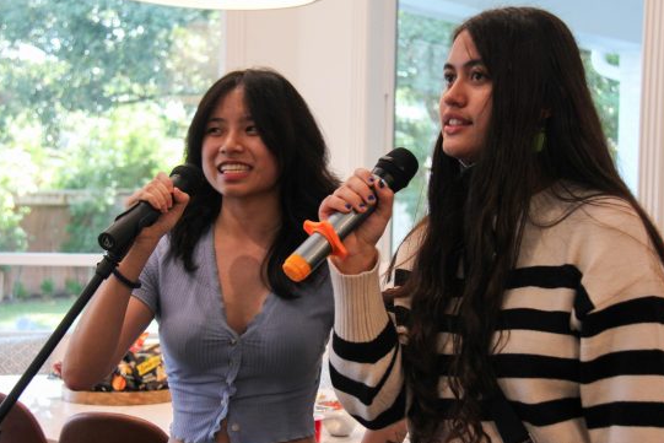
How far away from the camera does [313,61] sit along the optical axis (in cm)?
494

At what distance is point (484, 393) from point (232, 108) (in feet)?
2.84

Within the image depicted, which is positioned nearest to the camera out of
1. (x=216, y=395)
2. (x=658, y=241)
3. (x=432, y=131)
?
(x=658, y=241)

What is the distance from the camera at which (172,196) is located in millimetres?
1561

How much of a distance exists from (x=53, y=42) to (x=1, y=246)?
1.15 metres

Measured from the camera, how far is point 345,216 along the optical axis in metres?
1.28

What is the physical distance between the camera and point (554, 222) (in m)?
1.27

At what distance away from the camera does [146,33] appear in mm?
5127

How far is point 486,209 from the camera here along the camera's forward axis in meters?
1.32

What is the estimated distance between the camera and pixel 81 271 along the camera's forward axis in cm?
516

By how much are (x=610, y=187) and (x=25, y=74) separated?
14.3 ft

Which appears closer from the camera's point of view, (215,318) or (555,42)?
(555,42)

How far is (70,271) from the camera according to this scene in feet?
16.9

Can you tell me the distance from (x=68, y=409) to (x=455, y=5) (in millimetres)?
2853

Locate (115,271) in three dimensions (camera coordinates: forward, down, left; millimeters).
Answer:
(1673, 90, 388)

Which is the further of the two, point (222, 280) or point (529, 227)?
point (222, 280)

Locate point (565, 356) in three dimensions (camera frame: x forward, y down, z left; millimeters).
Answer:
(1214, 177, -305)

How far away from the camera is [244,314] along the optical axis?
5.89ft

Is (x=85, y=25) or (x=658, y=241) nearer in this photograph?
(x=658, y=241)

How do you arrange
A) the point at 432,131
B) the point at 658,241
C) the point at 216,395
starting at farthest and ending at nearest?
the point at 432,131, the point at 216,395, the point at 658,241

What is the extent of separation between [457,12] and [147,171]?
6.22 feet

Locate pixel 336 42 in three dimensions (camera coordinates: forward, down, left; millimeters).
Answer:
(4774, -918, -25)

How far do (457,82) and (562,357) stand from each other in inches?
16.5
